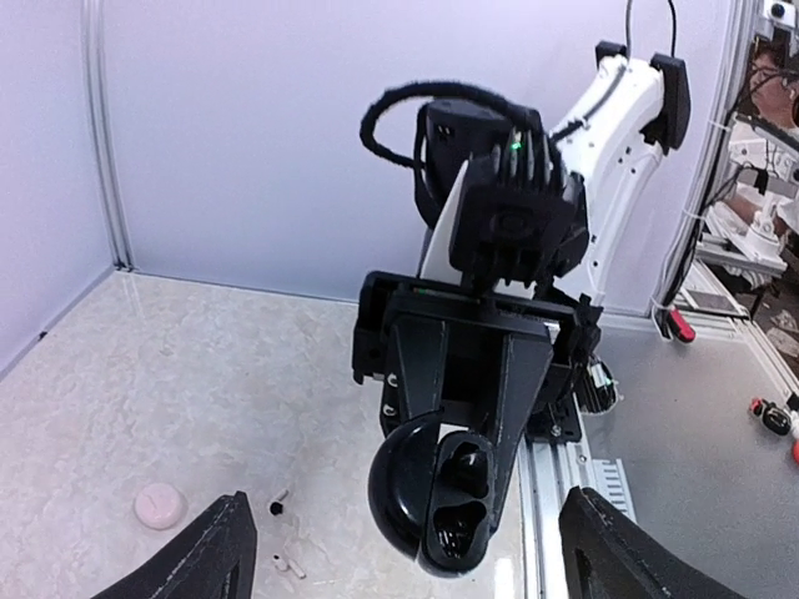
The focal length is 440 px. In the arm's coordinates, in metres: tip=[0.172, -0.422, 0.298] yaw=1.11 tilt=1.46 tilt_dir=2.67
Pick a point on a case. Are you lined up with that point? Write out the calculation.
Case: at (436, 499)
Going straight down, the gripper lands at: (401, 547)
Error right in the image ≈ 0.010 m
Error up in the image ≈ 0.018 m
Image right, in the arm's axes = (cos(yaw), sin(yaw)) = (cos(1.11), sin(1.11)) = (0.445, 0.896)
Image up, in the arm's axes = (-sin(yaw), cos(yaw)) = (-0.896, 0.445)
Move = error right × image right + error up × image up = 0.010 × (0.445, 0.896) + 0.018 × (-0.896, 0.445) = (-0.012, 0.017) m
Goal = tip + move = (0.172, -0.422) + (-0.012, 0.017) = (0.160, -0.405) m
Length of the move = √((-0.012)² + 0.017²) = 0.021 m
Lined up (within 0.02 m)? 0.021 ≥ 0.02, so no
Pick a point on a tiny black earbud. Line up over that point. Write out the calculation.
Tiny black earbud: at (277, 502)
Going straight down, the gripper lands at: (401, 547)
Error right in the image ≈ -0.100 m
Error up in the image ≈ 0.167 m
Image right, in the arm's axes = (cos(yaw), sin(yaw)) = (cos(1.11), sin(1.11)) = (0.445, 0.896)
Image up, in the arm's axes = (-sin(yaw), cos(yaw)) = (-0.896, 0.445)
Move = error right × image right + error up × image up = -0.100 × (0.445, 0.896) + 0.167 × (-0.896, 0.445) = (-0.194, -0.015) m
Goal = tip + move = (0.172, -0.422) + (-0.194, -0.015) = (-0.022, -0.437) m
Length of the move = √((-0.194)² + (-0.015)²) = 0.195 m
Lined up before moving (within 0.02 m)? 0.195 ≥ 0.02, so no
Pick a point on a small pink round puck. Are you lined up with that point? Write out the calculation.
Small pink round puck: at (160, 504)
Going straight down, the gripper lands at: (401, 547)
Error right in the image ≈ -0.214 m
Error up in the image ≈ 0.139 m
Image right, in the arm's axes = (cos(yaw), sin(yaw)) = (cos(1.11), sin(1.11)) = (0.445, 0.896)
Image up, in the arm's axes = (-sin(yaw), cos(yaw)) = (-0.896, 0.445)
Move = error right × image right + error up × image up = -0.214 × (0.445, 0.896) + 0.139 × (-0.896, 0.445) = (-0.220, -0.130) m
Goal = tip + move = (0.172, -0.422) + (-0.220, -0.130) = (-0.048, -0.552) m
Length of the move = √((-0.220)² + (-0.130)²) = 0.256 m
Lined up (within 0.02 m)? 0.256 ≥ 0.02, so no
